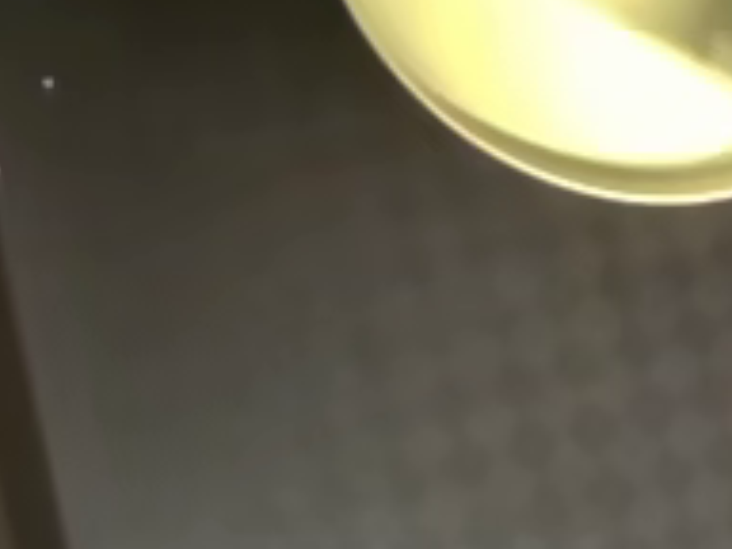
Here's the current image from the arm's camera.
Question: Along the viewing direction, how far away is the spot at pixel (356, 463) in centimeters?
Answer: 31.9 cm

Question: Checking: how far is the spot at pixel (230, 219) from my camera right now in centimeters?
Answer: 32.4 cm

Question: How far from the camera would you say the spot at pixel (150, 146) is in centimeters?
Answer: 32.4 cm

